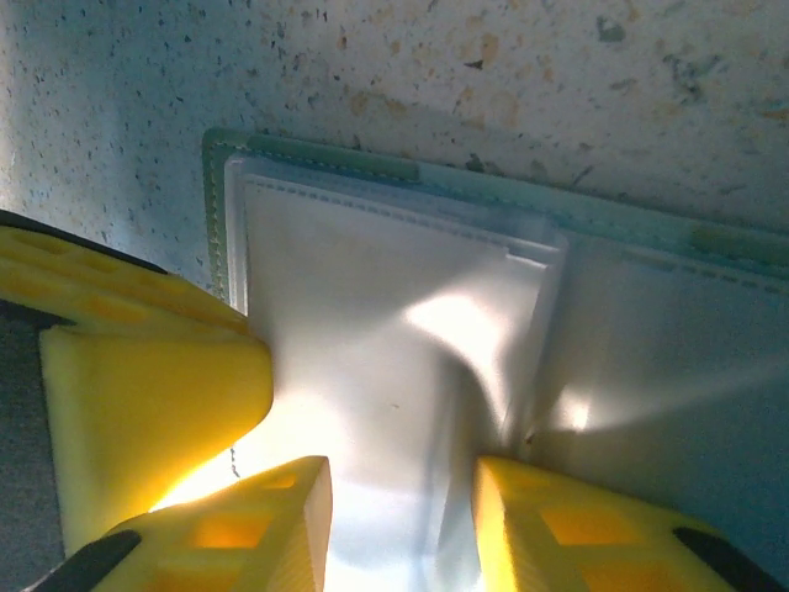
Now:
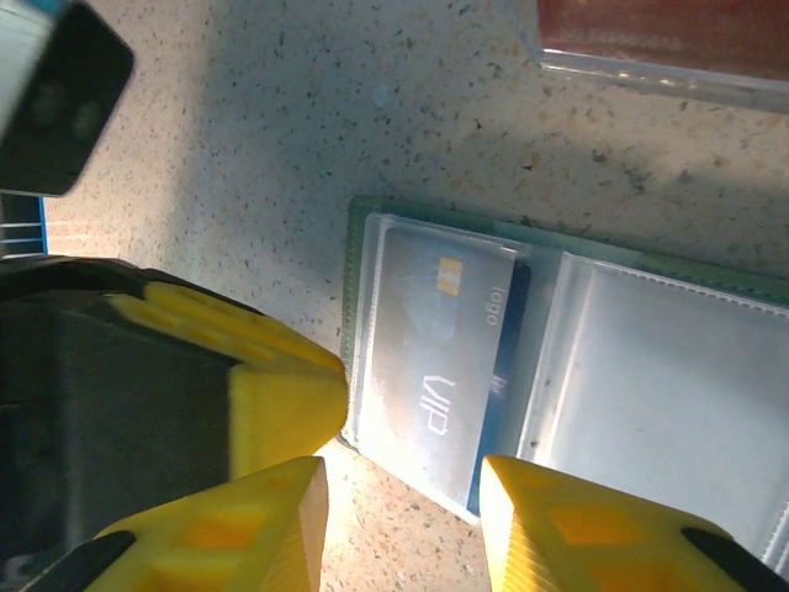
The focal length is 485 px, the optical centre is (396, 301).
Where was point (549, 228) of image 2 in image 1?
[516, 176]
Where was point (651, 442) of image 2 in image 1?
hidden
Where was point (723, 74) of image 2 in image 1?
out of view
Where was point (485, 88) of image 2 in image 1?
out of view
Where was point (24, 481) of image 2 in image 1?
out of view
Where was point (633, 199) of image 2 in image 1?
[677, 113]
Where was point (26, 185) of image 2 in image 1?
moved
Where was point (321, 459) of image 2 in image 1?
on the gripper
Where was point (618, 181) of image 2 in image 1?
[648, 80]
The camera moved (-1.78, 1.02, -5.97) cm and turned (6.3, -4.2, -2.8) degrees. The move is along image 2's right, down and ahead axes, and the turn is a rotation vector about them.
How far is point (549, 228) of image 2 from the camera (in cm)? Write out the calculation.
In image 1: (516, 176)
Lens distortion: small
With the camera's turn undone = (516, 176) rotated by (-6.3, 4.2, 2.8) degrees = (556, 236)
Parallax in y = 236 - 228 = 8 px, too small to triangulate
Depth by eye: about 13.6 cm
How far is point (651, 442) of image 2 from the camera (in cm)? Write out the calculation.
In image 1: hidden, so can't triangulate
Depth by eye: about 11.9 cm
